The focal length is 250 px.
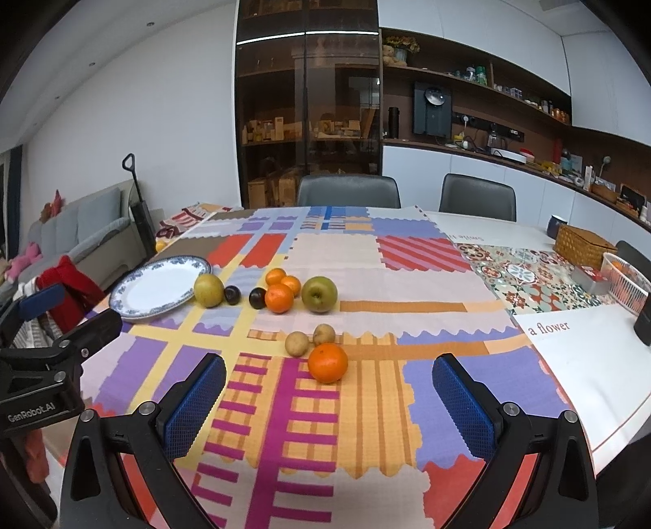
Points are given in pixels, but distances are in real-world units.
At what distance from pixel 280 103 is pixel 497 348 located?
5.336 feet

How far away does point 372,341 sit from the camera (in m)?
0.29

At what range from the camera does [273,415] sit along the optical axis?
0.21 metres

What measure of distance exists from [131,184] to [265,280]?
2094 mm

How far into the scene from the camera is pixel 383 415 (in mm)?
207

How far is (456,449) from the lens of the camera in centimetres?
16.6

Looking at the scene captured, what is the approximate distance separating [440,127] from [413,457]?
177.4cm

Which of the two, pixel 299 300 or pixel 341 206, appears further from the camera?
pixel 341 206

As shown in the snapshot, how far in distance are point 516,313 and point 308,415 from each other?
35.2cm

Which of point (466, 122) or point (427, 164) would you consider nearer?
point (427, 164)

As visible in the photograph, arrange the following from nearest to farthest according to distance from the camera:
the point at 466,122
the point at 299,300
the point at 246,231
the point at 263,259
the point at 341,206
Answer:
the point at 299,300 → the point at 263,259 → the point at 246,231 → the point at 341,206 → the point at 466,122

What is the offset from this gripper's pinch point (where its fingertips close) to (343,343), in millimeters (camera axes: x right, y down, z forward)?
(16, 38, 164)

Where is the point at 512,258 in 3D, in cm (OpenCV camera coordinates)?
(45.4, -5.5, 50.1)

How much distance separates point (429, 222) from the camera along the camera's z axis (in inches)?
27.36

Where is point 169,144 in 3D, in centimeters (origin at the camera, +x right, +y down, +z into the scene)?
(-126.8, -107.5, 146.8)

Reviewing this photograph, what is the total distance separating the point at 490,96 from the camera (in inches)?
44.75

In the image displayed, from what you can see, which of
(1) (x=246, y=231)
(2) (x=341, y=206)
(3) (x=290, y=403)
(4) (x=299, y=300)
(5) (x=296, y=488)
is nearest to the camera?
(5) (x=296, y=488)

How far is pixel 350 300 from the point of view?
367 mm

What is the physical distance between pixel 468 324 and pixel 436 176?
1152 mm

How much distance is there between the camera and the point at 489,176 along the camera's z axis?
115.0 cm

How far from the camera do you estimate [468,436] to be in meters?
0.07

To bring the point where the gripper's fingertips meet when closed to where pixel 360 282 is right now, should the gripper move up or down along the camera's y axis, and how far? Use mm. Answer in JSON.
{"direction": "up", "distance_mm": 33}

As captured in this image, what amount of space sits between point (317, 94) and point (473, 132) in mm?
1116

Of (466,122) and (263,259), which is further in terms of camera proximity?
(466,122)

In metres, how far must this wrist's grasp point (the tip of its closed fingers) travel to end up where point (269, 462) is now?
0.13

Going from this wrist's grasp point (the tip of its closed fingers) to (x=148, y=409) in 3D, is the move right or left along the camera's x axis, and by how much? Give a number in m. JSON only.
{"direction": "left", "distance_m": 0.061}

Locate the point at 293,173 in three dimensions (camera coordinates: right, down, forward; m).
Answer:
(-0.232, -0.684, 1.492)
